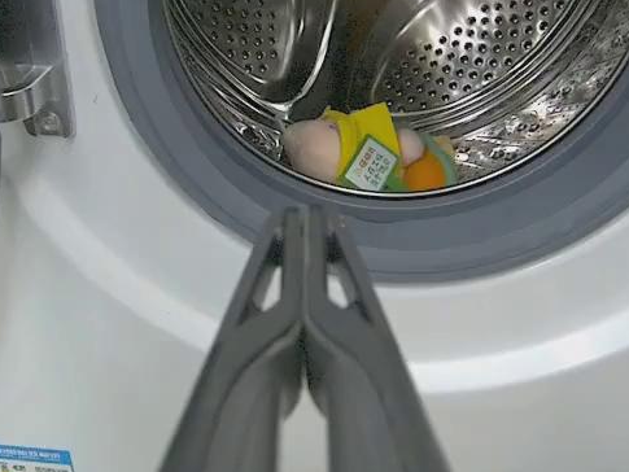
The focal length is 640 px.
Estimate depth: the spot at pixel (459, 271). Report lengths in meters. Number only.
0.408
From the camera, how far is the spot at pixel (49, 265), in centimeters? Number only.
39.3
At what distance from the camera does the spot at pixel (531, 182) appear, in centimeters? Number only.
42.4
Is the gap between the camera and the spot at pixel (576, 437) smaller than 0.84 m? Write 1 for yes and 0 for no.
1
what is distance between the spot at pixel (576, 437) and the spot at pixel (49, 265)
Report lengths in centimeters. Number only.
38.2
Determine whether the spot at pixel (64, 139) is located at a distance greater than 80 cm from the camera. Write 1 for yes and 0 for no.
0
